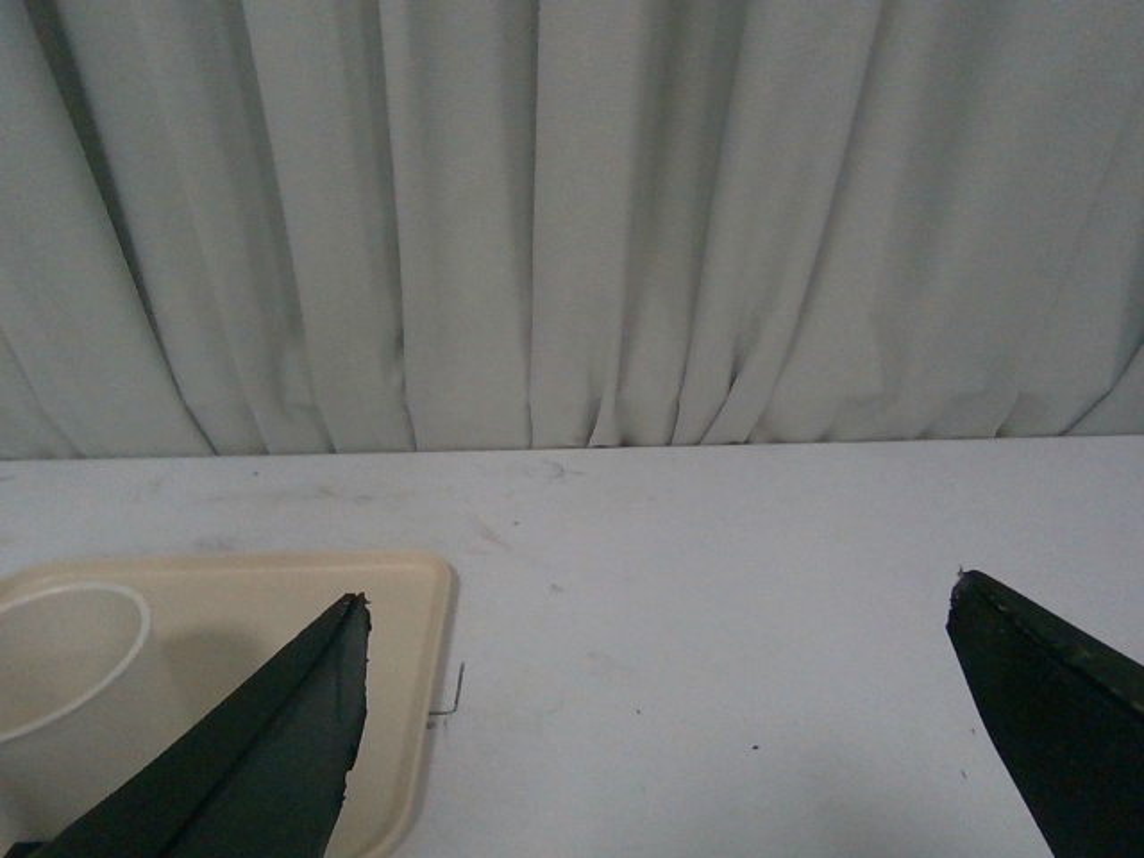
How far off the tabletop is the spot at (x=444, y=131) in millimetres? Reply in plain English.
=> Its height is 273 mm.
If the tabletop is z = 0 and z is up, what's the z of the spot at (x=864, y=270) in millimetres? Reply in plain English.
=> Its height is 171 mm.
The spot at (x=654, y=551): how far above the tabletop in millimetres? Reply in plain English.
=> Its height is 0 mm.
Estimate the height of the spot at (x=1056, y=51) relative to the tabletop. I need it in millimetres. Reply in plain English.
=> It's 322 mm up.
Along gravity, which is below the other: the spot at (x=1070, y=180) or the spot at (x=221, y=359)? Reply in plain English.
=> It's the spot at (x=221, y=359).
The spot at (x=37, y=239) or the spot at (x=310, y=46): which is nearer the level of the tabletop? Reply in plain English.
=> The spot at (x=37, y=239) is lower.
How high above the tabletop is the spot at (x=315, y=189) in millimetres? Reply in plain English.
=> Its height is 236 mm.
